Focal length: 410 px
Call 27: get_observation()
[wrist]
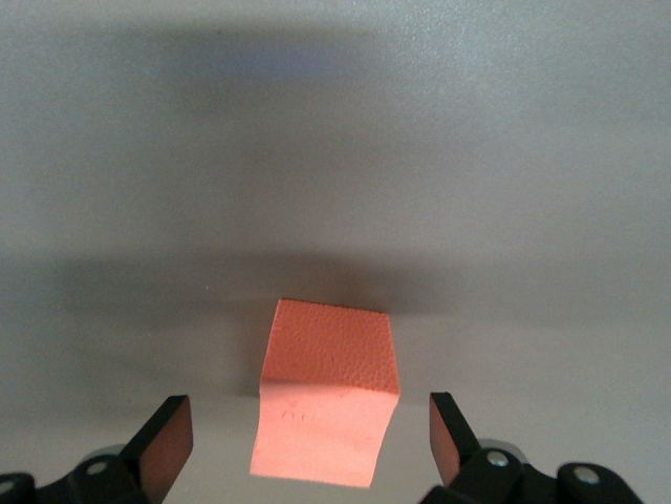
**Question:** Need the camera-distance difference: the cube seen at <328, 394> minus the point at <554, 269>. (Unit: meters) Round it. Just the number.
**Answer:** -0.05

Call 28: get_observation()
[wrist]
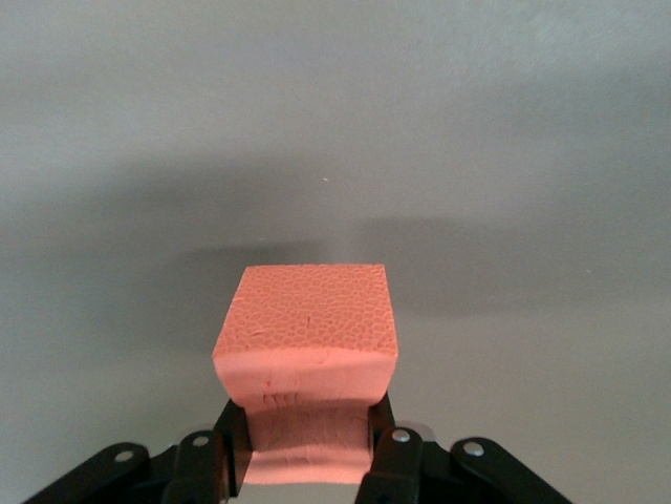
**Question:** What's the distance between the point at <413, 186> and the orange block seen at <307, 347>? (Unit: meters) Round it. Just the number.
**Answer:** 0.17

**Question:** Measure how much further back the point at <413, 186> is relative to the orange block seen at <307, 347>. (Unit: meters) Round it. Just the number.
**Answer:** 0.15

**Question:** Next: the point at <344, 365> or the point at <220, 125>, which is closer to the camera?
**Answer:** point at <344, 365>

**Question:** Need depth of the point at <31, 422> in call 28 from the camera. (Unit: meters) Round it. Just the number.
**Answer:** 0.35

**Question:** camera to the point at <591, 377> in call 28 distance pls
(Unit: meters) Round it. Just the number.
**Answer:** 0.31

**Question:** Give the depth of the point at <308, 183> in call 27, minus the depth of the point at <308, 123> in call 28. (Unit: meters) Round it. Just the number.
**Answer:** -0.06

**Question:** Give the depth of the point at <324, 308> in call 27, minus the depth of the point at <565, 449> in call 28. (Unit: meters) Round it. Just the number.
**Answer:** -0.12

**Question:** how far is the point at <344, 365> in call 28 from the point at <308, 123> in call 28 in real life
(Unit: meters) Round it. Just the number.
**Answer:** 0.18

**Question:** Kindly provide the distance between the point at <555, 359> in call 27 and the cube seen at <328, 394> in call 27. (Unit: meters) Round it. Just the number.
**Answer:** 0.15

